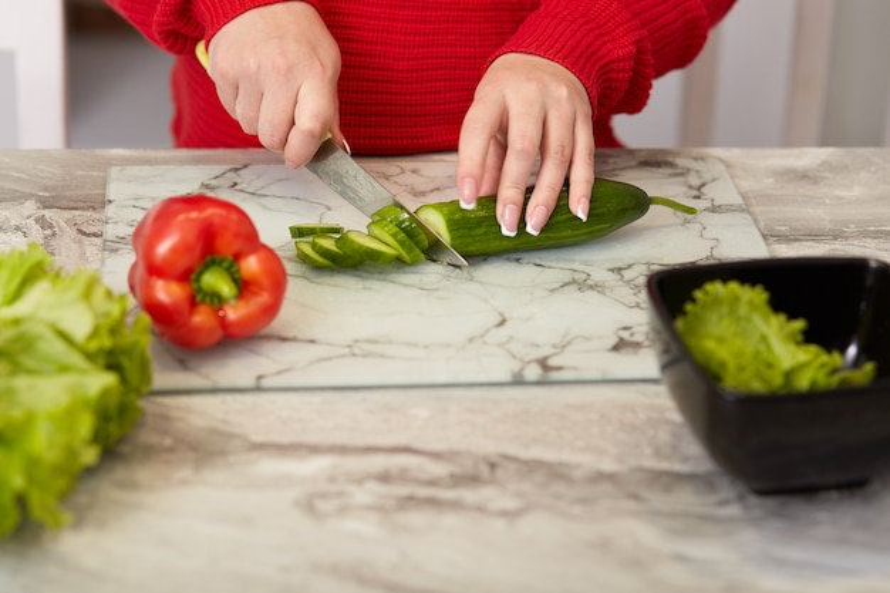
Give me the range from the camera to the surface at (549, 67). In m, please. Leave out the unit.
Answer:
1.33
i need the depth for the knife at (360, 185)
In m, please. Leave out the unit.
Answer:
1.30
If you measured straight from the red bell pepper at (204, 272) to the green lettuce leaf at (758, 344) with a ruler, what would you get? In m, please. Leave out the unit.
Answer:
0.32
